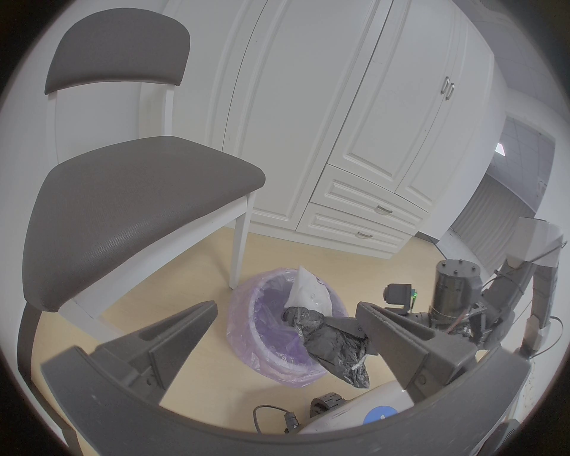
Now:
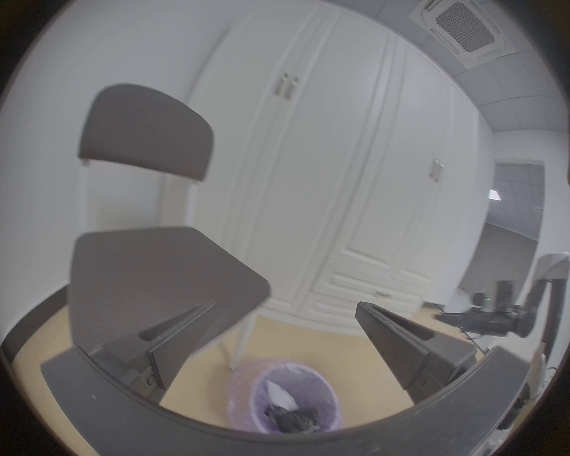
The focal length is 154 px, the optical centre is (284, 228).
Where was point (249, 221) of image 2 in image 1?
[237, 125]
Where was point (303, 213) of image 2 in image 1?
[298, 111]
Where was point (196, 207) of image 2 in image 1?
[176, 121]
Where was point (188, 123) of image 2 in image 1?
[161, 26]
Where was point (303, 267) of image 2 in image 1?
[301, 174]
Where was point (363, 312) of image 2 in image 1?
on the gripper
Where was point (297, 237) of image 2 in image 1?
[293, 139]
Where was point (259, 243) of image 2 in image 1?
[251, 149]
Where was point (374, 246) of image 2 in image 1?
[378, 154]
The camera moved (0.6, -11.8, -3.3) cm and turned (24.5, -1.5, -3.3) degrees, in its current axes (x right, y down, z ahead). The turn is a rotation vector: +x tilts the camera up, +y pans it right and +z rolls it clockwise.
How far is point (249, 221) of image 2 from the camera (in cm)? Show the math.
Same point in image 1: (237, 125)
Lens distortion: too large to triangulate
Depth by eye ≈ 61.8 cm
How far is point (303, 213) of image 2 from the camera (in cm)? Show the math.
Same point in image 1: (298, 111)
Lens distortion: too large to triangulate
Depth by eye ≈ 60.8 cm
